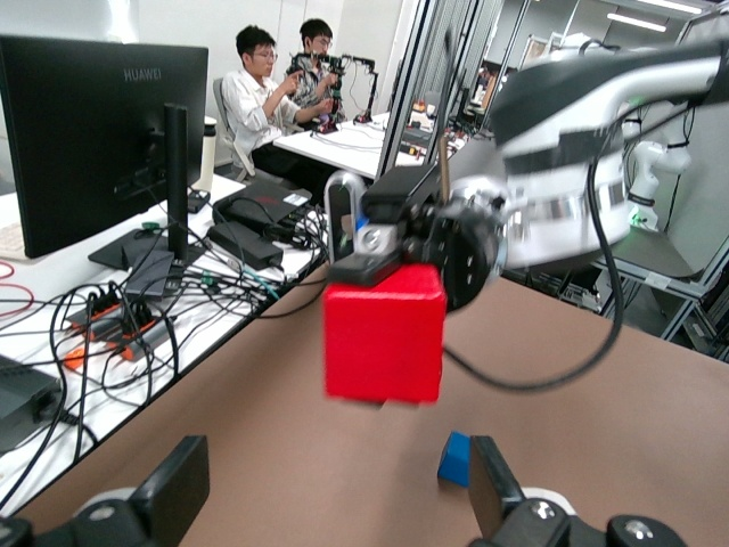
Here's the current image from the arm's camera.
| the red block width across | 2.3 inches |
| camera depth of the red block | 8.7 inches |
